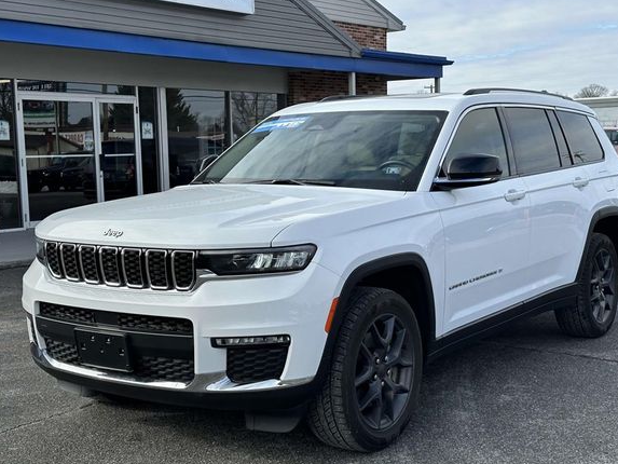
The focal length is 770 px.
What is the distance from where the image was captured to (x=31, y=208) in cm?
1380

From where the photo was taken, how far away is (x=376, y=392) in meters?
3.86

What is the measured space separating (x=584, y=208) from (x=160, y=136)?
11414 millimetres

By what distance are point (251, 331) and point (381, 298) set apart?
2.54 ft

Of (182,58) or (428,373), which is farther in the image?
(182,58)

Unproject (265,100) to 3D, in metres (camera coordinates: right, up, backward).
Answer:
(-1.01, 3.06, -17.91)

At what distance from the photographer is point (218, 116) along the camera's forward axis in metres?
17.0

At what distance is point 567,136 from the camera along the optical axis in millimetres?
5981

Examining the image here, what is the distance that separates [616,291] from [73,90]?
1089cm

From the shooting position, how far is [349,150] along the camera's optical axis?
185 inches

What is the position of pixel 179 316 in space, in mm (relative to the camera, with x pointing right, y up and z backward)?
(-571, -374, -3389)

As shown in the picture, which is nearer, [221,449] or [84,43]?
[221,449]

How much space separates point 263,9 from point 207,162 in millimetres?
9888

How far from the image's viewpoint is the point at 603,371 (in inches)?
206

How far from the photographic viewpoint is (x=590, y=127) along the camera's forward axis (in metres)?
6.46

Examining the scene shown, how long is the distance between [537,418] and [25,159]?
1147 cm

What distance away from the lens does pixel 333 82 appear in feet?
61.6

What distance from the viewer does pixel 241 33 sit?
1470cm

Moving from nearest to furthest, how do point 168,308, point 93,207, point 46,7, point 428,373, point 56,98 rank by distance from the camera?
point 168,308 → point 93,207 → point 428,373 → point 46,7 → point 56,98

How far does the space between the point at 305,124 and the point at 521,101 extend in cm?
160

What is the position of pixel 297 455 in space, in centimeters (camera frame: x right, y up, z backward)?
(-6, -113, -386)

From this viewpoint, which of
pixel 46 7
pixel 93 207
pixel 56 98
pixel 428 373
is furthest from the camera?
pixel 56 98
